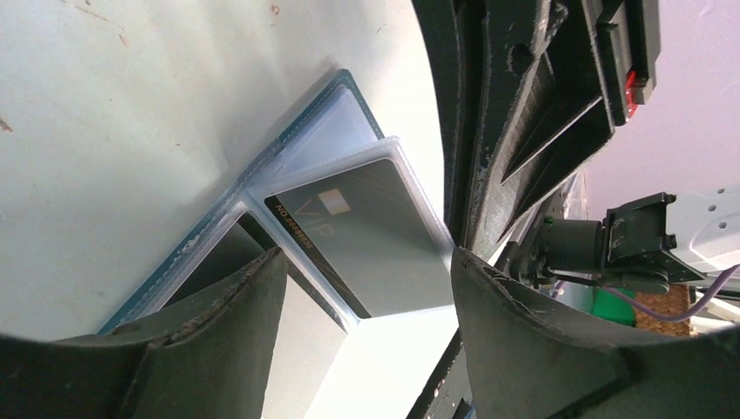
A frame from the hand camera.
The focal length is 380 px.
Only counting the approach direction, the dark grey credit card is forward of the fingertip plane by 0.7 cm.
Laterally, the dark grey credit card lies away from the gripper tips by 0.7 cm left.
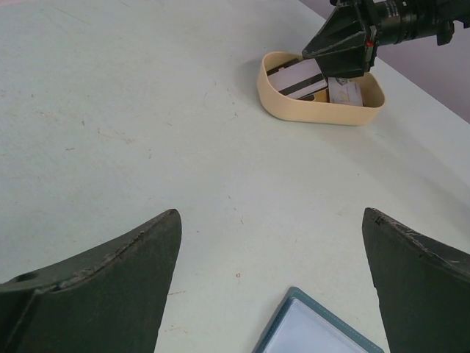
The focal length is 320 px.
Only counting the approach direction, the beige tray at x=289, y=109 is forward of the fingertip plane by 25.2 cm.
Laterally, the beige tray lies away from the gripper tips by 2.2 cm right.
